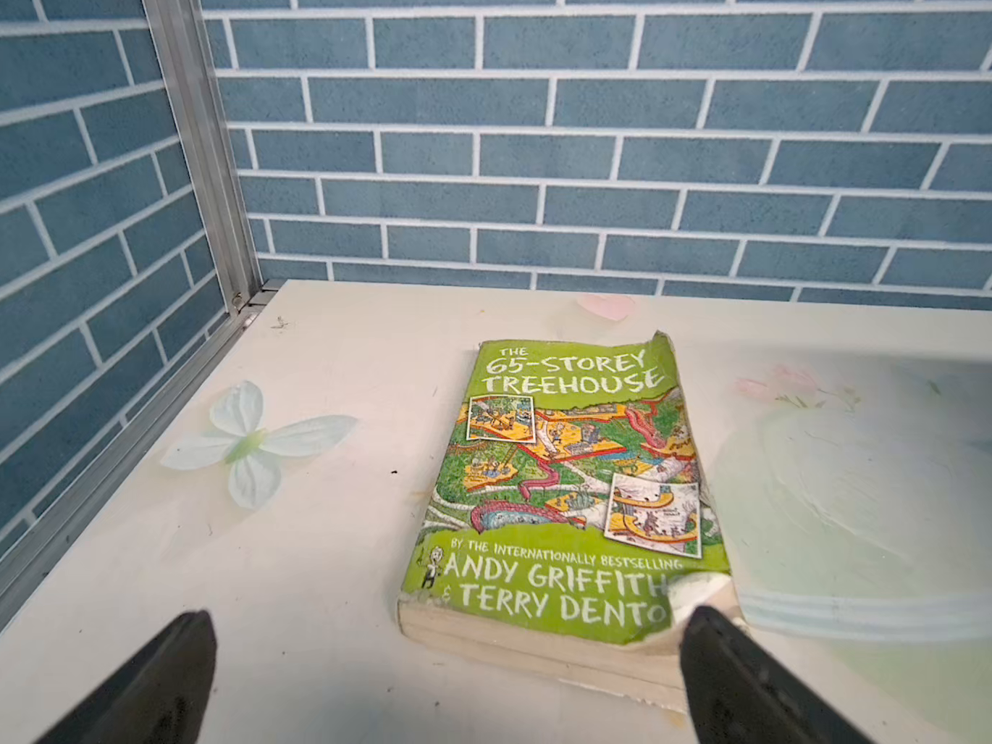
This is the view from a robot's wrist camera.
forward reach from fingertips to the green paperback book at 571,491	11.5 centimeters
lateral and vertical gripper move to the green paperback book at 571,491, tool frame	6.0 centimeters to the right / 7.7 centimeters down
